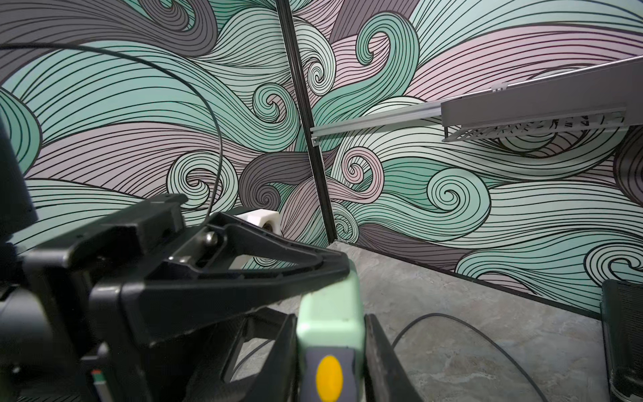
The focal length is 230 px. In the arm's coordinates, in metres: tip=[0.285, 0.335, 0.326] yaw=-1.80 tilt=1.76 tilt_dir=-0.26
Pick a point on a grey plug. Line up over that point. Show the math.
Grey plug: pixel (330, 377)
Spot straight below the gripper: (328, 327)
Error right in the image: about 0.001 m
Error up in the image: about -0.025 m
Image right, in the arm's axes = (cos(yaw), sin(yaw)) = (cos(-1.80), sin(-1.80)) = (-0.227, -0.974)
Image up, in the arm's axes = (-sin(yaw), cos(yaw)) = (0.974, -0.227)
Move = error right * image right + error up * image up = 0.001 * (-0.227, -0.974) + (-0.025) * (0.974, -0.227) = (-0.025, 0.005) m
Goal = tip + move = (0.285, 0.335) + (-0.025, 0.005) = (0.260, 0.340) m
Distance to move = sqrt((-0.025)^2 + 0.005^2) = 0.025 m
Lined up already (within 0.02 m)? 0.025 >= 0.02, so no
